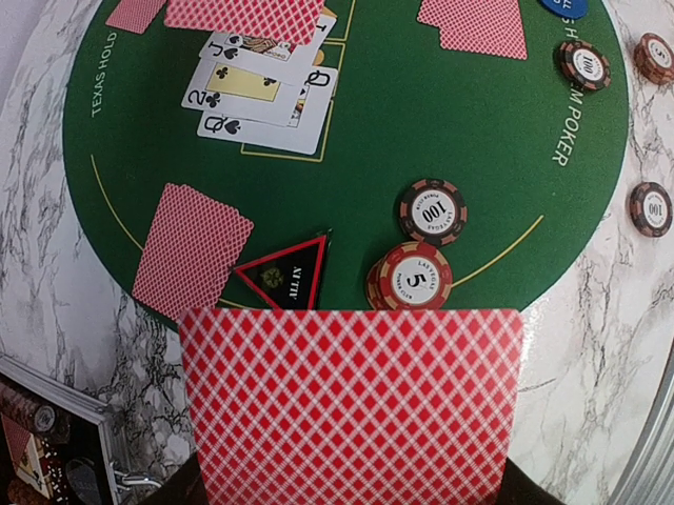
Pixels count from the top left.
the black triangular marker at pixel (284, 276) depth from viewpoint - 8.2 inches
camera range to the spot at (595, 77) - 7.2 inches
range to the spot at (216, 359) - 2.4 inches
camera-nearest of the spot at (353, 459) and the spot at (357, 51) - The spot at (353, 459)
